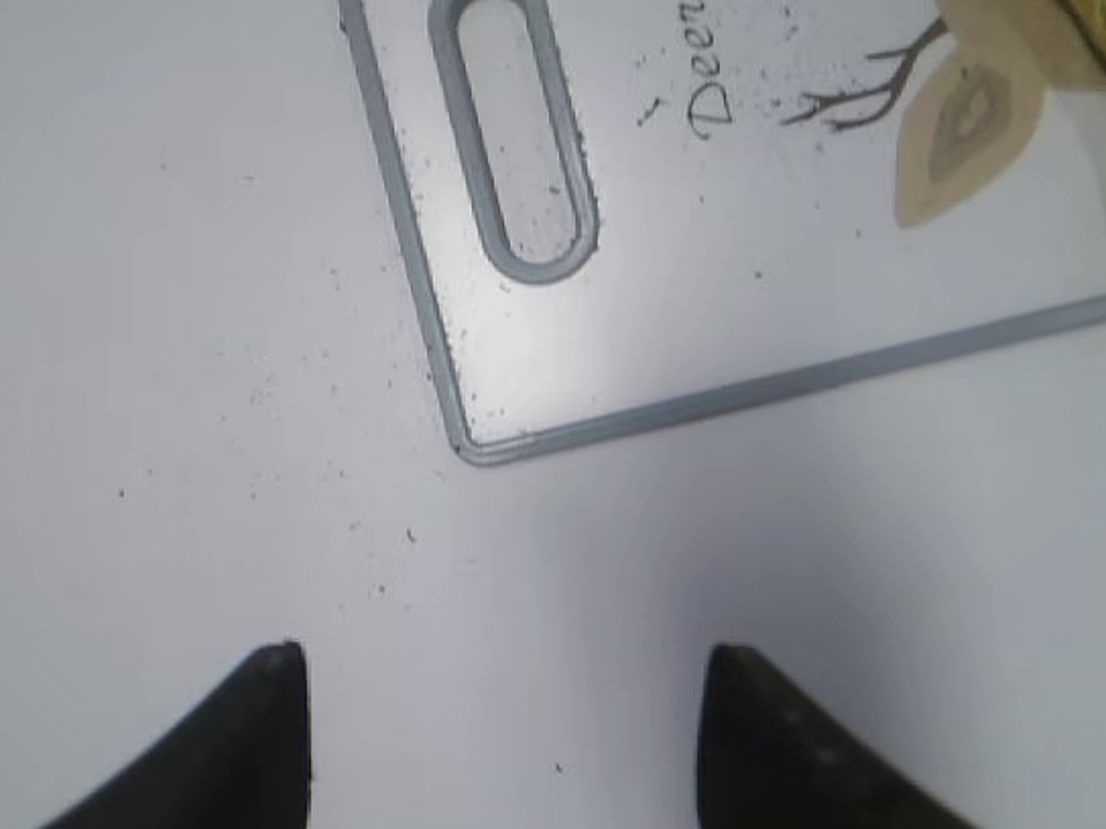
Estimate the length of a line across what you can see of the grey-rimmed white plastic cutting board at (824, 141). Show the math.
Actual size ≈ 22.4 cm
Edge pixels: (398, 235), (1087, 84)
Size in the image = √((1087 - 398)² + (235 - 84)²) = 705 px
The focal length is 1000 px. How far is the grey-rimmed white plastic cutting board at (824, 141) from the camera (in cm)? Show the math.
Depth = focal length × actual size / size in the image = 1000 × 22.4 / 705 = 31.8 cm
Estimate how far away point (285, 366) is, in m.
0.36
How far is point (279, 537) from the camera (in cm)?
36.3
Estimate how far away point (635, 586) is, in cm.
34.8
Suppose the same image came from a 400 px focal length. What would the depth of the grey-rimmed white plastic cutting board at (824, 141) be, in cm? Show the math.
Depth = focal length × actual size / size in the image = 400 × 22.4 / 705 = 12.7 cm
